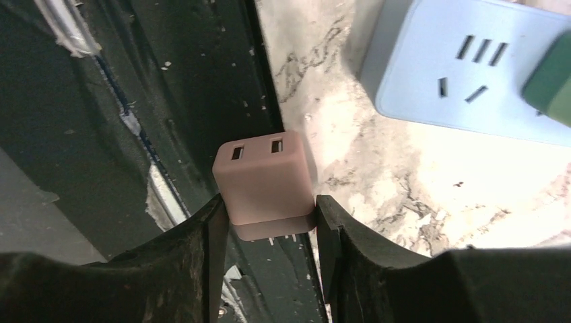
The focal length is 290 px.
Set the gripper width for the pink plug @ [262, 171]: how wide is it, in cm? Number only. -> 3.9
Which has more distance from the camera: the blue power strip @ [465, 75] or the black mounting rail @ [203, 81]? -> black mounting rail
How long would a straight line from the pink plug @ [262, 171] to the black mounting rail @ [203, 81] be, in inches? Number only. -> 1.8
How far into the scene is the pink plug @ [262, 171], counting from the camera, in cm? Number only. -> 12.2
